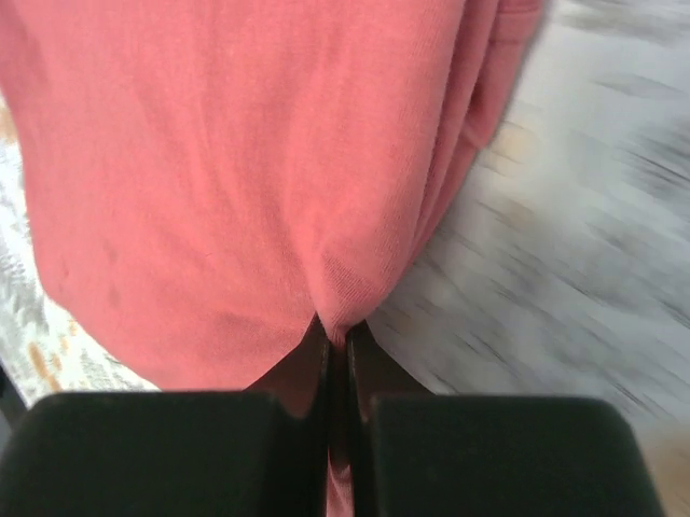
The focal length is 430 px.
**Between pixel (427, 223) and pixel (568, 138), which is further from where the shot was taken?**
pixel (427, 223)

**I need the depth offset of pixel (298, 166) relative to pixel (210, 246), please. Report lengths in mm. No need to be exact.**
roughly -34 millimetres

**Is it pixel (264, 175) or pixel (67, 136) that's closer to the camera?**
pixel (264, 175)

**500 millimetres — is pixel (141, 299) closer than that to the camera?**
yes

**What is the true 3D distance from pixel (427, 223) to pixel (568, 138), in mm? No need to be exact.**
roughly 43 millimetres

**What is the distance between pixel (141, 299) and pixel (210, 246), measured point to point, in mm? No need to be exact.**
roughly 66 millimetres

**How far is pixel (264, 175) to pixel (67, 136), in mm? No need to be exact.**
roughly 160 millimetres

